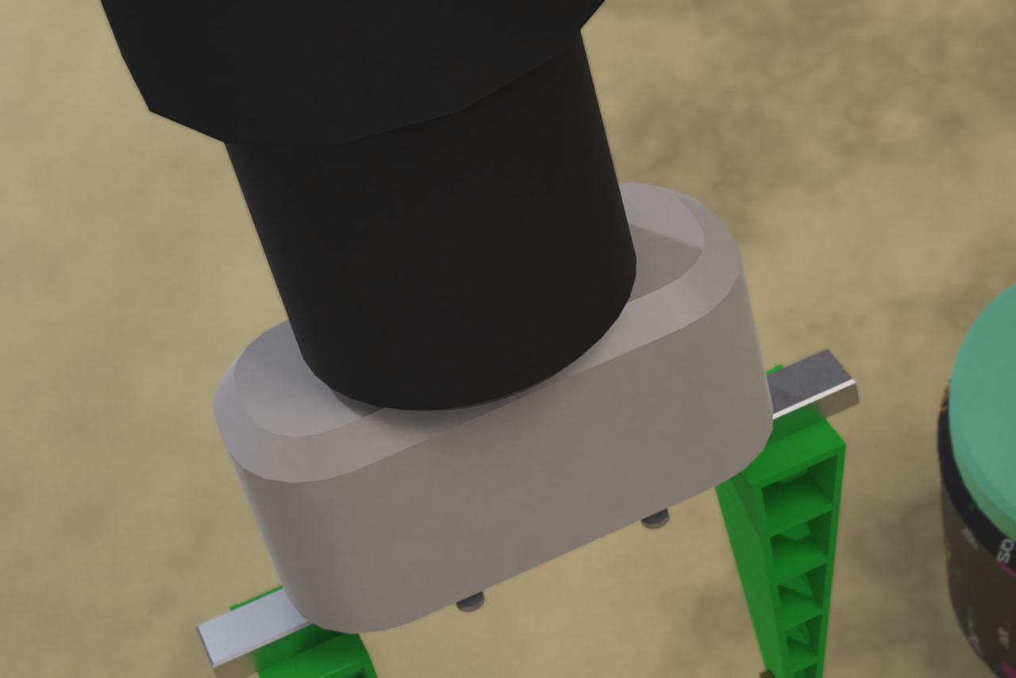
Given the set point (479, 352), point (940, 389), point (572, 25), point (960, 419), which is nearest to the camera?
point (572, 25)

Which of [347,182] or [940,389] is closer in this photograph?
[347,182]

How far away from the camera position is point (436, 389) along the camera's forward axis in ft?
1.217

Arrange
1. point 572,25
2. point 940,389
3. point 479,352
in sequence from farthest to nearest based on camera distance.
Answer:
1. point 940,389
2. point 479,352
3. point 572,25

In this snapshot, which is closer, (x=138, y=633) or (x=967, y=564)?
(x=967, y=564)

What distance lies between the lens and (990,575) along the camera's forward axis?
0.560 metres

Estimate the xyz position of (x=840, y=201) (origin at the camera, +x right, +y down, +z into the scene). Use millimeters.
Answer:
(93, -39, 694)

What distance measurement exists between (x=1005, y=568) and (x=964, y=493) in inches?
0.75

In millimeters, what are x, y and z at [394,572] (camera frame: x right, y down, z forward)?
(-18, 37, 394)

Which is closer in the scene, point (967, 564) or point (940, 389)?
point (967, 564)

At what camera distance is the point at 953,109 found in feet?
2.302

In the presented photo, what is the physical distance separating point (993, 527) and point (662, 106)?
0.699 feet

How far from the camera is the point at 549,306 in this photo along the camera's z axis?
0.367 metres

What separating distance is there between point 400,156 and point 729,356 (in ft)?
0.259

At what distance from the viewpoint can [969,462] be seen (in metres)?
0.541

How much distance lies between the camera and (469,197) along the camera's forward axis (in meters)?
0.350

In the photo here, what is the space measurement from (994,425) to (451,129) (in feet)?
0.773

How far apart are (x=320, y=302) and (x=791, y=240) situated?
0.341m

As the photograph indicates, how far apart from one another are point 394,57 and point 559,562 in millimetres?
347

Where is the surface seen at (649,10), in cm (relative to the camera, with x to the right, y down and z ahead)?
(4.2, -9.8, 73.8)

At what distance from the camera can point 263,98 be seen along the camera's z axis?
1.077 ft

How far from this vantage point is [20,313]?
72.6 centimetres

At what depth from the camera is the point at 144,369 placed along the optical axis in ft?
2.325
